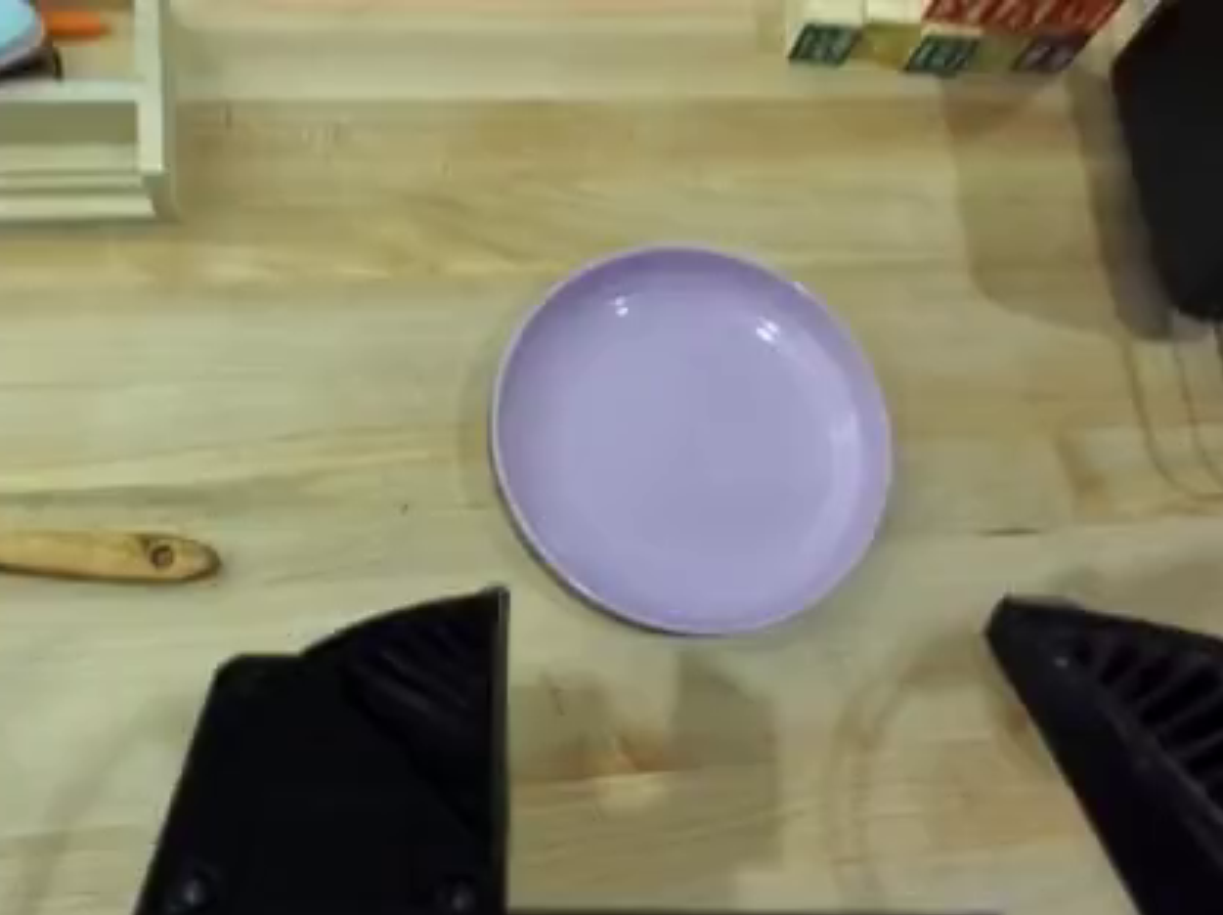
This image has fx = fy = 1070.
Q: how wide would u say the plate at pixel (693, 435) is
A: 17.7 cm
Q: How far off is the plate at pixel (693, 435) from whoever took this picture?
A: 48.0 cm
